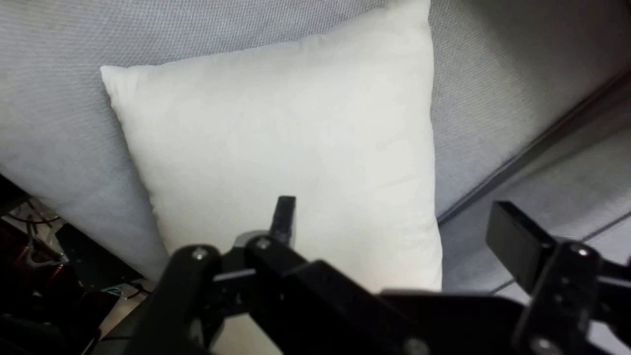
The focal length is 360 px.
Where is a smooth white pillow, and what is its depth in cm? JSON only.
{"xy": [296, 143], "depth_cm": 26.3}
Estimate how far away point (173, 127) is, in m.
0.274
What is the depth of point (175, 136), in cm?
27.3
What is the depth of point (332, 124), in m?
0.265
